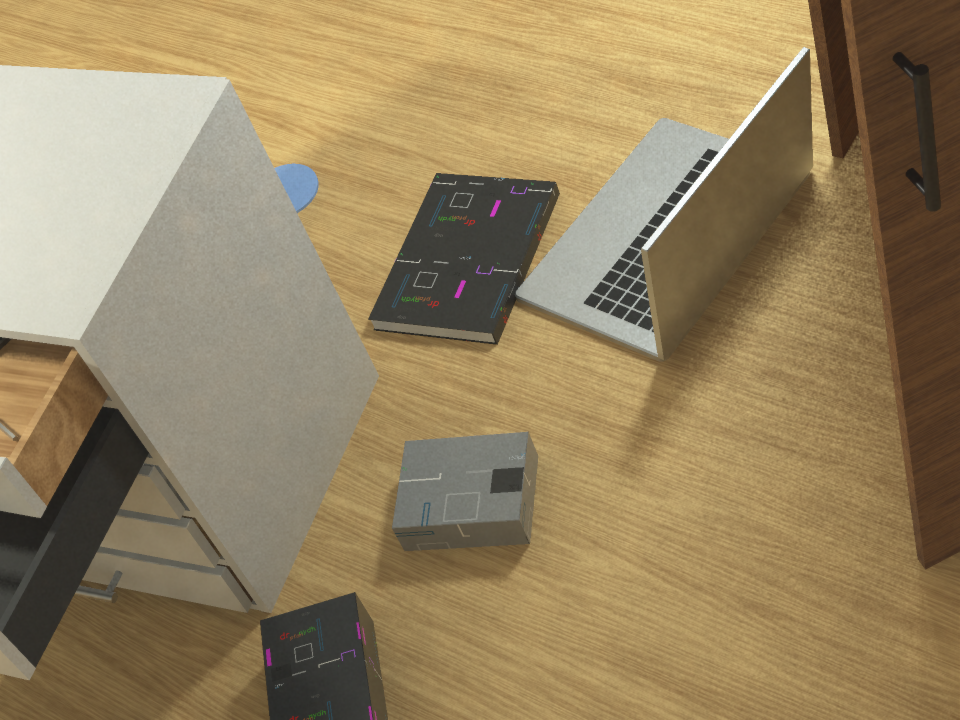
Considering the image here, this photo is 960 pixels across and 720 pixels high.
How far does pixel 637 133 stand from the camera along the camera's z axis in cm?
214.8

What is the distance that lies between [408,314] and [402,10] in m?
0.58

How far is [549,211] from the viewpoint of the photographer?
82.49 inches

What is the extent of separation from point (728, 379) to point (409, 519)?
377mm

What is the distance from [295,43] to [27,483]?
1.11 meters

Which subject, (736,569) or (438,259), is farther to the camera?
(438,259)

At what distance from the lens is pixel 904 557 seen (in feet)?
5.55

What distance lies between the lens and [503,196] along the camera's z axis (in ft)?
6.93

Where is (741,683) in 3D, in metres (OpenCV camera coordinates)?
(0.248, 0.307, 1.654)

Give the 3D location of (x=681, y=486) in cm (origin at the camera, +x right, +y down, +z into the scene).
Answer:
(21.0, 13.2, 181.0)

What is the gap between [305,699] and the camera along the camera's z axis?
66.81 inches

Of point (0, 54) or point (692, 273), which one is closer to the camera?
point (692, 273)

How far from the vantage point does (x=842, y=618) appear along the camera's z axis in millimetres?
1668

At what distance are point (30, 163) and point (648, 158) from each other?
0.77 metres

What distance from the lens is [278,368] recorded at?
5.924 ft

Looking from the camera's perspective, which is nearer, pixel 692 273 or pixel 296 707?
pixel 296 707

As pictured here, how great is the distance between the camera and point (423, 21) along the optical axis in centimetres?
239.4

